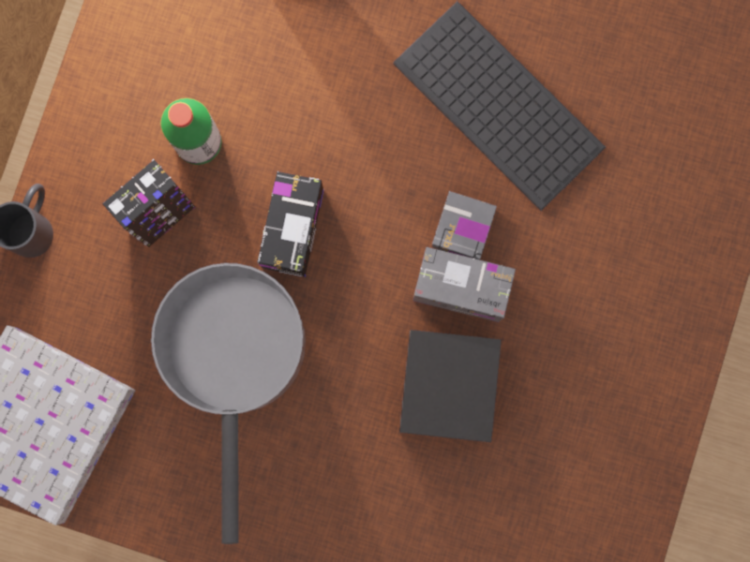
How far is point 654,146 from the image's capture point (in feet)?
5.979

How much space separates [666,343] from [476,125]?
0.409 m

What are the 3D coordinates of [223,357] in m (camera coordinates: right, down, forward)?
(-0.213, 0.107, 1.787)

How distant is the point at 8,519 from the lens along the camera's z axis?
2.475m

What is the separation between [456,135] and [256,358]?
1.403 feet

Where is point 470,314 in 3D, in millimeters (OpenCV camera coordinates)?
(134, 47, 1787)

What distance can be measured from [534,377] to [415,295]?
0.215m

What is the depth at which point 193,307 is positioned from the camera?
1795 mm

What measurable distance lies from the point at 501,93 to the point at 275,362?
0.501 m

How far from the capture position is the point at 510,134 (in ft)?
5.930

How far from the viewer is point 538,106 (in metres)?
1.815

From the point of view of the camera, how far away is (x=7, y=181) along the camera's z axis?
2.548m

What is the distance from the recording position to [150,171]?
163.7cm

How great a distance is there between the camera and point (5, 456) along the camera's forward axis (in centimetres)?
172.7
